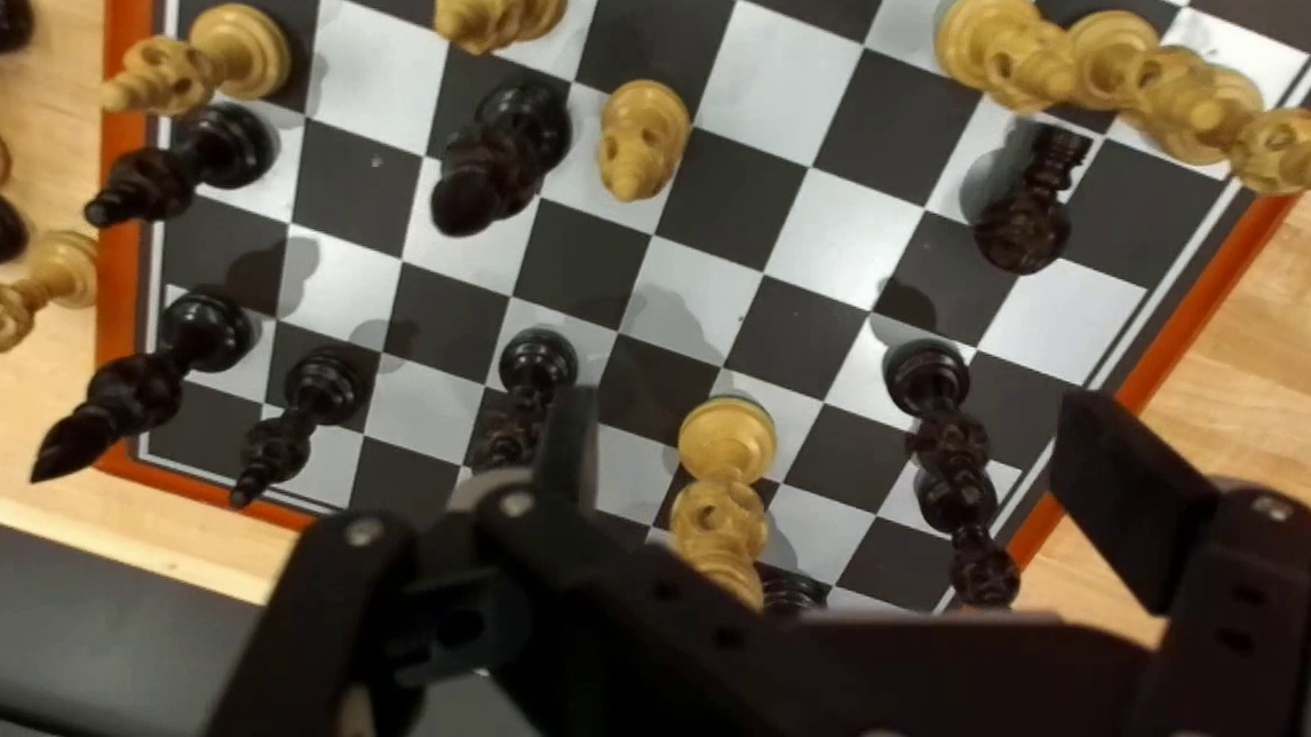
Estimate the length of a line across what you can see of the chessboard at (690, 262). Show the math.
True span ≈ 39.9 cm
Endpoints: (102, 262), (1246, 262)
Apparent span = 1246 − 102 = 1144 px
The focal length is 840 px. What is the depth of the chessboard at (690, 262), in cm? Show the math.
Depth = focal length × true span / apparent span = 840 × 39.9 / 1144 = 29.3 cm
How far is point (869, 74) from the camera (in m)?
0.251
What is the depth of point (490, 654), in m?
0.114
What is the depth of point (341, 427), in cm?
32.6
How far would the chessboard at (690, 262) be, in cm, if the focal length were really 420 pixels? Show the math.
Depth = focal length × true span / apparent span = 420 × 39.9 / 1144 = 14.6 cm
